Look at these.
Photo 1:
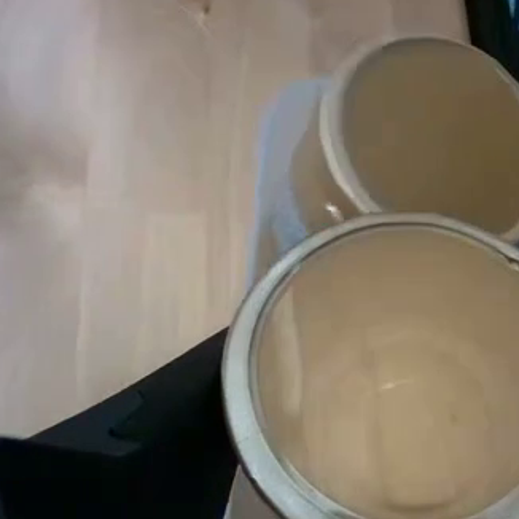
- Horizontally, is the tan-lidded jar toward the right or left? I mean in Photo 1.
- right
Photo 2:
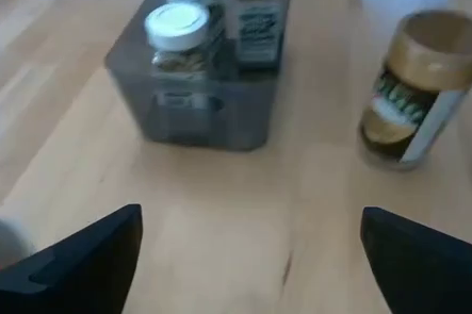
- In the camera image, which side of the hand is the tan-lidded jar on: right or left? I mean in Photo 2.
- right
